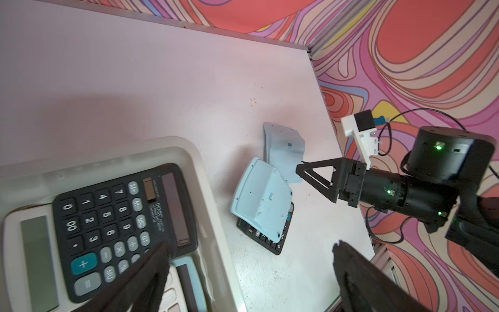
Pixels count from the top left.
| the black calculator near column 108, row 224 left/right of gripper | left |
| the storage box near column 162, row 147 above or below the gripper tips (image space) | above |
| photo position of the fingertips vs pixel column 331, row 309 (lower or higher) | higher |
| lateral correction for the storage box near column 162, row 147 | left |
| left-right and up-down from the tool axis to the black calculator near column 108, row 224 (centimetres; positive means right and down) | (-17.8, 8.5) |
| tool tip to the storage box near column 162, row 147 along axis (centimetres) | 11.3 |
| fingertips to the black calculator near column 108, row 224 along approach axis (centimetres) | 9.5 |
